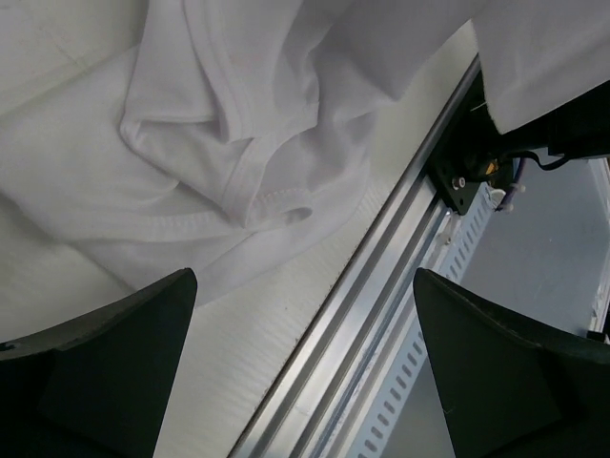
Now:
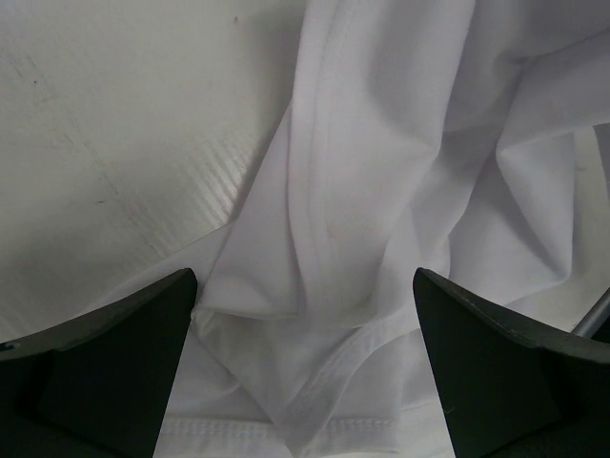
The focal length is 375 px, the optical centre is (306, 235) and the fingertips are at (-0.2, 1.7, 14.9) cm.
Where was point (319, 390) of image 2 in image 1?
[245, 173]
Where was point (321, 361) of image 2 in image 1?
[241, 152]
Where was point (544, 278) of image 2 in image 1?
[384, 97]
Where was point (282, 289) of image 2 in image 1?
[199, 98]
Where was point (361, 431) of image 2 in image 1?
[285, 198]
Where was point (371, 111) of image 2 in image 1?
out of view
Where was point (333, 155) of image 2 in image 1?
out of view
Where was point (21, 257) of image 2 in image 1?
out of view
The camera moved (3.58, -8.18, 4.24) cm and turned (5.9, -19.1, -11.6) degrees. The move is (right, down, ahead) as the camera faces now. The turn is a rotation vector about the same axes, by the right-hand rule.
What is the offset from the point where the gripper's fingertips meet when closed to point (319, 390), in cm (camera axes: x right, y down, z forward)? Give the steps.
Same point in image 1: (245, 173)
Lens distortion: small
With the camera's turn undone = (245, 173) rotated by (-5.9, 19.1, 11.6) degrees = (380, 214)
Shift in y = 214 - 390 = -176 px
Pixels from centre = 214 - 235 = -21 px
Depth = (focal length × move down - pixels from centre × move ahead) / shift = (375 × (-8.18) - (-21) × 4.24) / (-176) = (-3067.5 - (-89.04)) / (-176) = -2978.46 / (-176) = 16.9 cm
Right of the camera = (x - centre x) × depth / focal length = (319 - 306) × 16.9 / 375 = 0.6 cm
Down from the camera = (y - centre y) × depth / focal length = (390 - 235) × 16.9 / 375 = 7.0 cm
From the fingertips = (right, down, depth) - fingertips = (0.6, 7.0, 16.9) - (-0.2, 1.7, 14.9) = (0.8, 5.3, 2.0) cm
Between the fingers? no
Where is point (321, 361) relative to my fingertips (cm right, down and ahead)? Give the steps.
Same point in image 1: (241, 152)
Lens distortion: small
With the camera's turn undone = (241, 152) rotated by (-5.9, 19.1, 11.6) degrees = (380, 193)
Shift in y = 193 - 361 = -168 px
Pixels from centre = 193 - 235 = -42 px
Depth = (focal length × move down - pixels from centre × move ahead) / shift = (375 × (-8.18) - (-42) × 4.24) / (-168) = (-3067.5 - (-178.08)) / (-168) = -2889.42 / (-168) = 17.2 cm
Right of the camera = (x - centre x) × depth / focal length = (321 - 306) × 17.2 / 375 = 0.7 cm
Down from the camera = (y - centre y) × depth / focal length = (361 - 235) × 17.2 / 375 = 5.8 cm
From the fingertips = (right, down, depth) - fingertips = (0.7, 5.8, 17.2) - (-0.2, 1.7, 14.9) = (0.9, 4.1, 2.3) cm
Between the fingers? no
